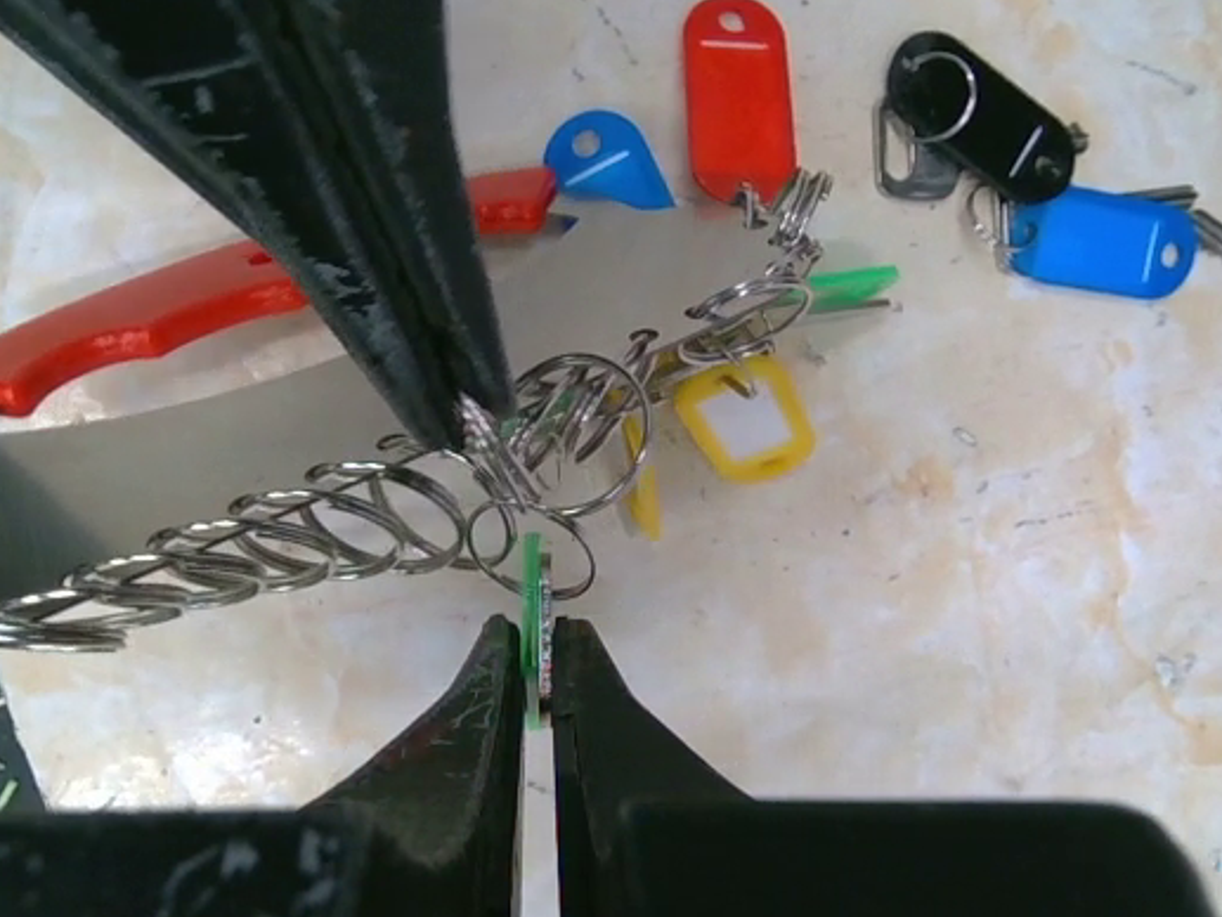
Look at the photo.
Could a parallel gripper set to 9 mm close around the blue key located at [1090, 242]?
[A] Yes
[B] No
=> [B] No
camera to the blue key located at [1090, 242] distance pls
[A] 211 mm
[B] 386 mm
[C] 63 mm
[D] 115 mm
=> [A] 211 mm
